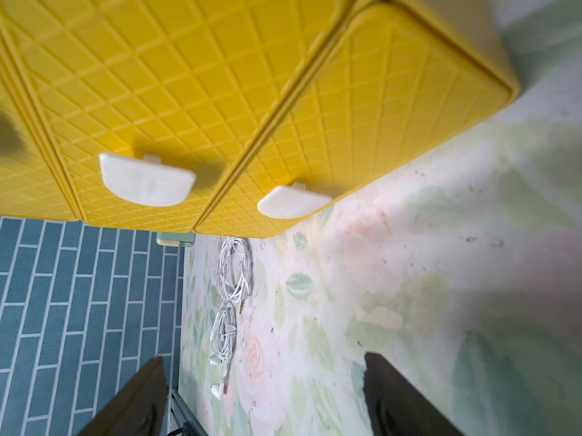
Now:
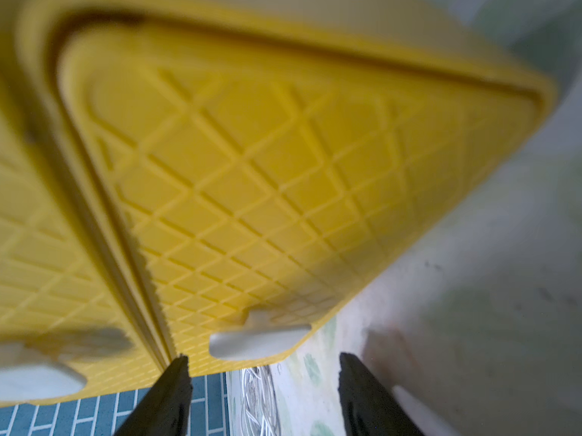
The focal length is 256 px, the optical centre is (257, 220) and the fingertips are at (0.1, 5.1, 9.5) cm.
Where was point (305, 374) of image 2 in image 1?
[291, 245]
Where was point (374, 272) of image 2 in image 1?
[383, 172]
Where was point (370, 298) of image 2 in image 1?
[368, 191]
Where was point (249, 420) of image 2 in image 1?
[223, 282]
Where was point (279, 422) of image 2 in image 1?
[253, 281]
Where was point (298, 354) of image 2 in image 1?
[288, 232]
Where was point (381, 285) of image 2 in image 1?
[380, 183]
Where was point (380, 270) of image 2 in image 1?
[387, 172]
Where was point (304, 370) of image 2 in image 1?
[291, 243]
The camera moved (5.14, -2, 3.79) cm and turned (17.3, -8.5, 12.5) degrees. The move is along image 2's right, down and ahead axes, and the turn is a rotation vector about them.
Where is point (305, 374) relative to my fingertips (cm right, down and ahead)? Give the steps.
Same point in image 1: (291, 245)
Lens distortion: small, but non-square pixels can throw off triangulation
Depth by eye ≈ 13.8 cm
Right of the camera ≈ 2.6 cm
Down from the camera ≈ 7.8 cm
Offset = (right, down, depth) − fingertips = (2.6, 7.8, 13.8) − (0.1, 5.1, 9.5) = (2.5, 2.7, 4.3) cm
Between the fingers? no
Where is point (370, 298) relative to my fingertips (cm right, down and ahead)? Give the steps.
Same point in image 1: (368, 191)
Lens distortion: small, but non-square pixels can throw off triangulation
Depth by eye ≈ 8.7 cm
Right of the camera = (x − centre x) × depth / focal length = (370 − 257) × 8.7 / 256 = 3.8 cm
Down from the camera = (y − centre y) × depth / focal length = (298 − 220) × 8.7 / 256 = 2.7 cm
Offset = (right, down, depth) − fingertips = (3.8, 2.7, 8.7) − (0.1, 5.1, 9.5) = (3.7, -2.4, -0.8) cm
Between the fingers? no
